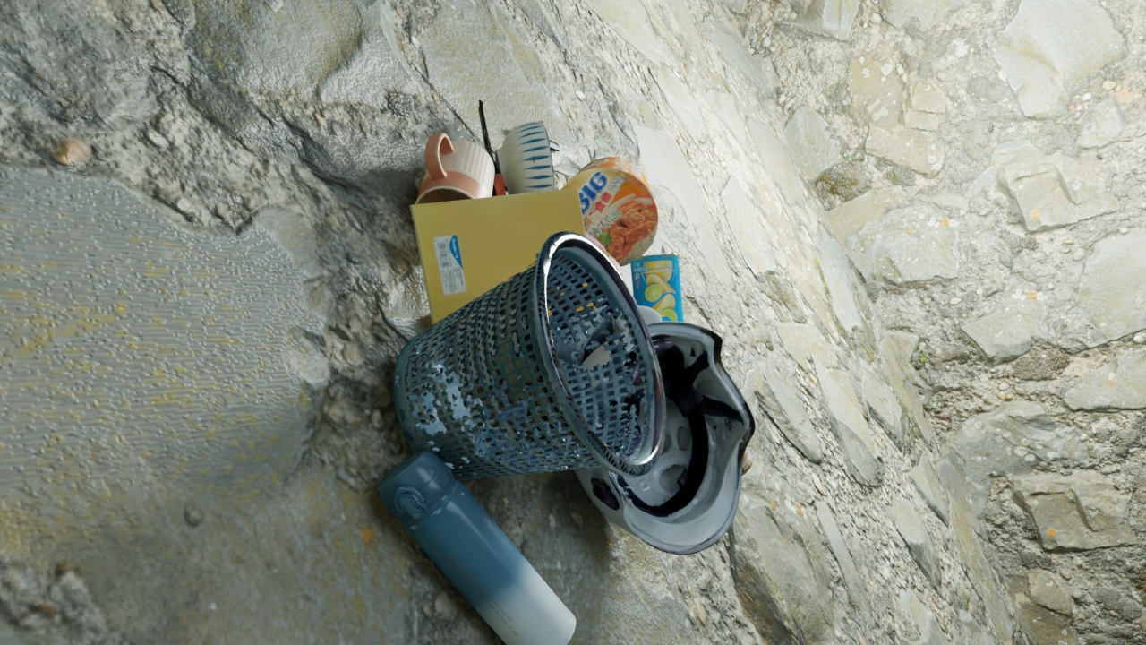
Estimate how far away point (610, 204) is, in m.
1.143
